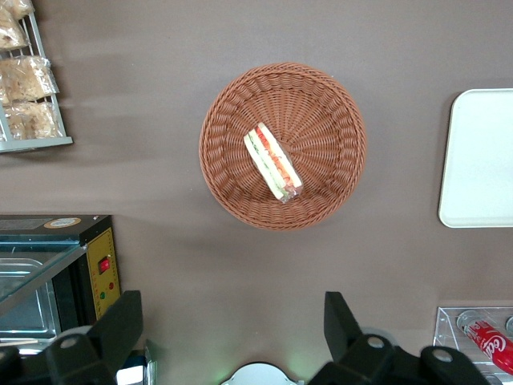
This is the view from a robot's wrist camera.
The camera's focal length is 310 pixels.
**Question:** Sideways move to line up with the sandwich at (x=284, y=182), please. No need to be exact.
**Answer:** My estimate is 5cm to the right.

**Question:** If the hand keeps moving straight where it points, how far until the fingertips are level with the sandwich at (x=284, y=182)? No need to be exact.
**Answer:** Still 34cm.

